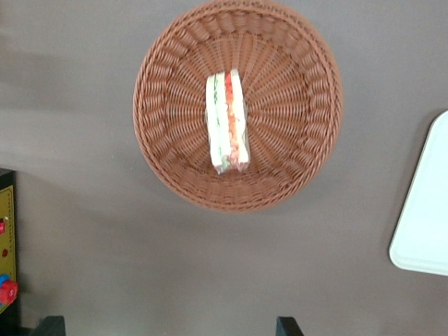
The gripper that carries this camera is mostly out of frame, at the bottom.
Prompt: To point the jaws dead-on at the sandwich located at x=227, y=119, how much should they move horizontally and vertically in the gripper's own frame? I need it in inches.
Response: Aligning the claw with the sandwich located at x=227, y=119 in gripper coordinates takes 2.0 inches right and 4.5 inches up.

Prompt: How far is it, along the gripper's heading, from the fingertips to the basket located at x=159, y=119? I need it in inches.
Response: The approach depth from the fingertips to the basket located at x=159, y=119 is about 16.1 inches.

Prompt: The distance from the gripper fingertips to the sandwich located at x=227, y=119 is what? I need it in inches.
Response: Right now, the sandwich located at x=227, y=119 is 14.3 inches from the gripper tips.

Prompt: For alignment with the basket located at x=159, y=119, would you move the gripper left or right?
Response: For alignment with the basket located at x=159, y=119, the direction of travel is left.

